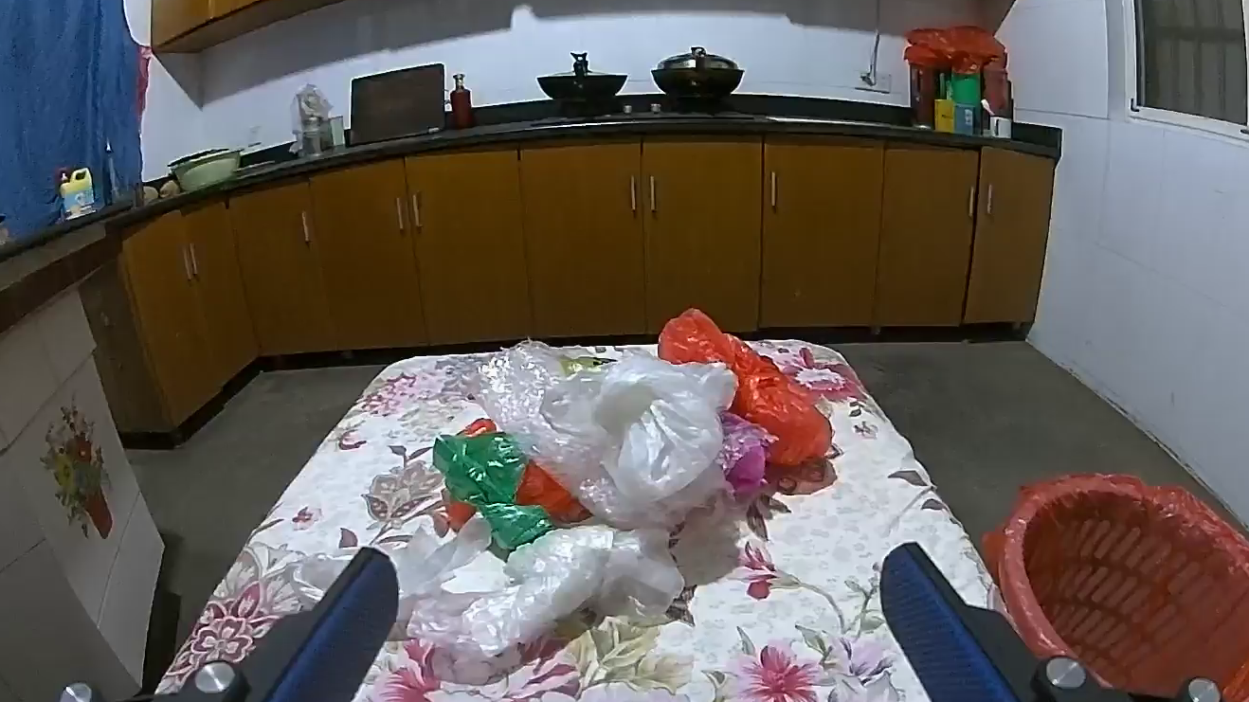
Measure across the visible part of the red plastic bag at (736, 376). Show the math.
True size ≈ 17.0 cm
Edges: (675, 318), (820, 456)
Apparent size = sqrt((820 - 675)^2 + (456 - 318)^2) = 200 px
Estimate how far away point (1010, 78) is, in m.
1.806
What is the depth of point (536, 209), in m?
1.742
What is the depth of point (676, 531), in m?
0.404
